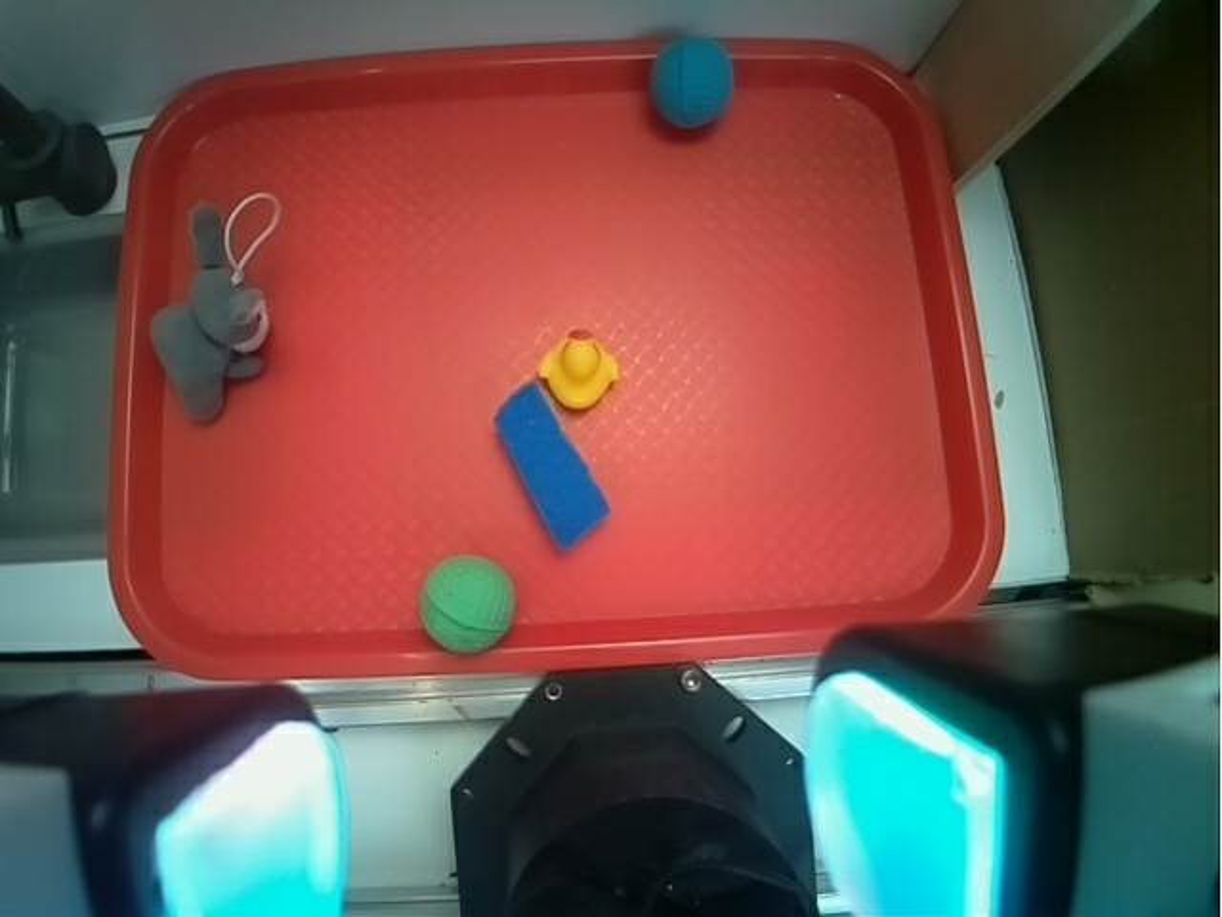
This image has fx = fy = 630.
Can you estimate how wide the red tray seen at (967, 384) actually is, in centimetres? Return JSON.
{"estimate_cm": 41.2}

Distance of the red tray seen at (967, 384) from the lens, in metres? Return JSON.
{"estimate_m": 0.295}

